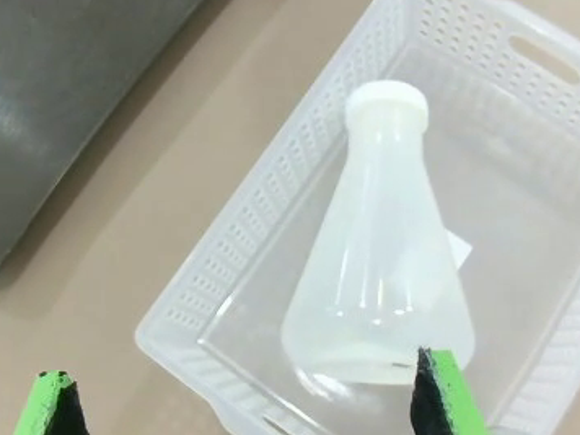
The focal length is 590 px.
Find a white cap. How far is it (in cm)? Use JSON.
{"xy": [383, 92], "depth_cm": 33.5}
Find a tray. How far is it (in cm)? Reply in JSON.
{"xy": [31, 30], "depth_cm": 46.3}
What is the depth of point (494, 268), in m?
0.35
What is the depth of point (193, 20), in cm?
43.6
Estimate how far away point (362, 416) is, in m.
0.35
